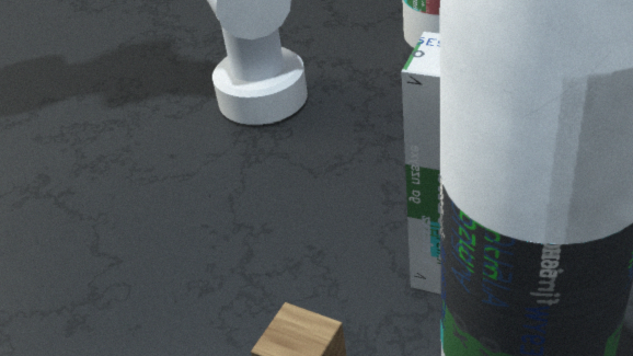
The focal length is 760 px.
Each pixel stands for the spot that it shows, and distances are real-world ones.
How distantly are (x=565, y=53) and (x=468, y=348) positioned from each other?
17.0cm

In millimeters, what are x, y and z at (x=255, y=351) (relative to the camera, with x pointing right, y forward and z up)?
(-32, 409, -92)

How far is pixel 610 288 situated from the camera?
0.31 metres

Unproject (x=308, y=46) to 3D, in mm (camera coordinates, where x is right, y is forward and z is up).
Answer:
(-8, 708, 123)

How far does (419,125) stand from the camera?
38.8 cm

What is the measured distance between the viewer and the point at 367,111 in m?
0.62

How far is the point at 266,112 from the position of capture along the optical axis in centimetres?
61.0

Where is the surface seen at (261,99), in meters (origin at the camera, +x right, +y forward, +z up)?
(-0.044, 0.601, 0.062)

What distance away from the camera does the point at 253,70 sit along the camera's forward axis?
60.2 centimetres

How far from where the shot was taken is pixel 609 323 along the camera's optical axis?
328 mm

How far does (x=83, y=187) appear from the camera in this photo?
586mm

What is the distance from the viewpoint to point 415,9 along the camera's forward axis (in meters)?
0.66

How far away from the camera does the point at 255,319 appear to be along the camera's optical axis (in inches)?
18.59
